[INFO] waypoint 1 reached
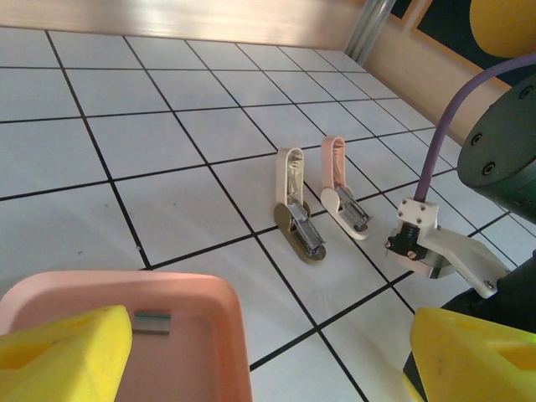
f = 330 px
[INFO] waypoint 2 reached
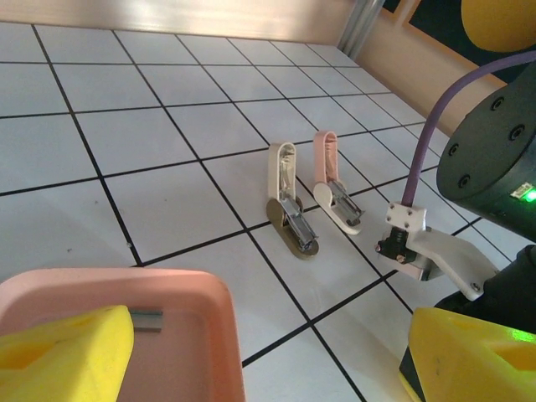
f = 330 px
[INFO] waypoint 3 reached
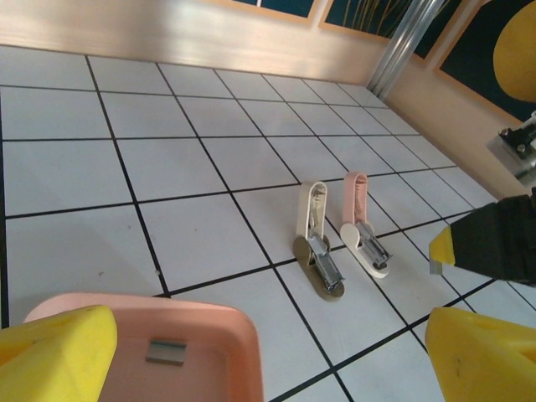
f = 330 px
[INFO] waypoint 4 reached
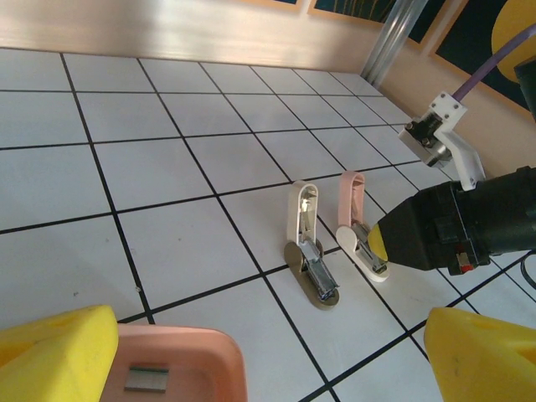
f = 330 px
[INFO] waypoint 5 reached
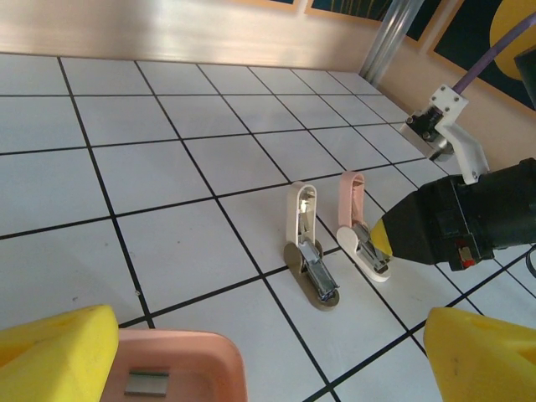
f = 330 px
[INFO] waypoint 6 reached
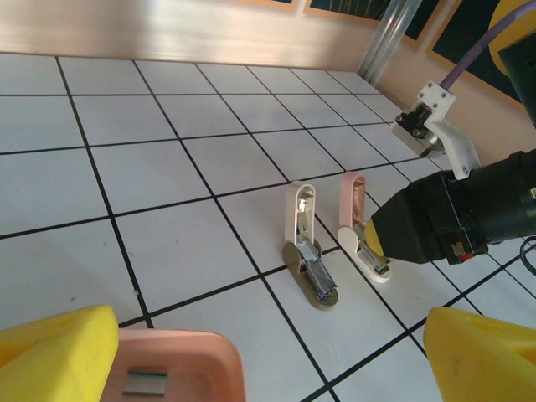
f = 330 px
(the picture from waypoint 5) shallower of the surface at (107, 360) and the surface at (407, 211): surface at (107, 360)
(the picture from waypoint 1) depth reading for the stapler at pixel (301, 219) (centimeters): 31.5
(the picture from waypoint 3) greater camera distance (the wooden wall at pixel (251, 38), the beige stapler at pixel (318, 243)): wooden wall
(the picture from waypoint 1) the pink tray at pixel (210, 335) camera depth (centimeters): 23.4
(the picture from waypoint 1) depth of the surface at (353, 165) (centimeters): 45.0
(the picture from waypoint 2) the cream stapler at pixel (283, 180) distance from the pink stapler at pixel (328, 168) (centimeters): 7.4
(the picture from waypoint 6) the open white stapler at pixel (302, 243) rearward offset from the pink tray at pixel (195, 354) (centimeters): 9.1
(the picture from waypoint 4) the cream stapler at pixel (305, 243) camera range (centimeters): 29.8
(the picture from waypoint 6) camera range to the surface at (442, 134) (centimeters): 24.9
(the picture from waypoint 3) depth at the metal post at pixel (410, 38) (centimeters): 73.0
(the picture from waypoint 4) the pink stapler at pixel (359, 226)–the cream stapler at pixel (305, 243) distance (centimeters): 7.2
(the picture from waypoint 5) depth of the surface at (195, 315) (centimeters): 24.9
